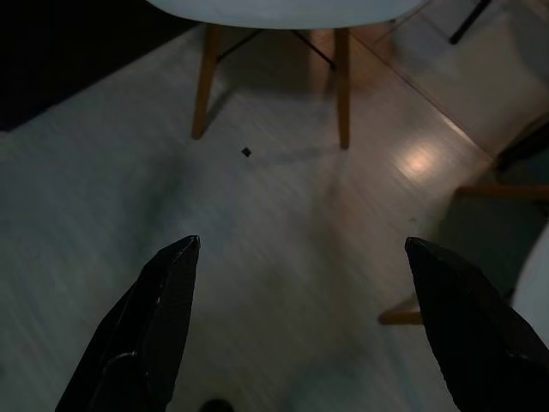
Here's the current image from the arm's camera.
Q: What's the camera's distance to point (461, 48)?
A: Point (461, 48) sits about 38.9 in away.
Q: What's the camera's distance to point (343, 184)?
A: Point (343, 184) sits about 33.0 in away.
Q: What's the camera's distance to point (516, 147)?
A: Point (516, 147) sits about 31.1 in away.
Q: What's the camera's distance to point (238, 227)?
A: Point (238, 227) sits about 31.6 in away.
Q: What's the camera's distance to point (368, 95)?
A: Point (368, 95) sits about 36.1 in away.
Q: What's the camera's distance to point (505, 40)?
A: Point (505, 40) sits about 39.7 in away.
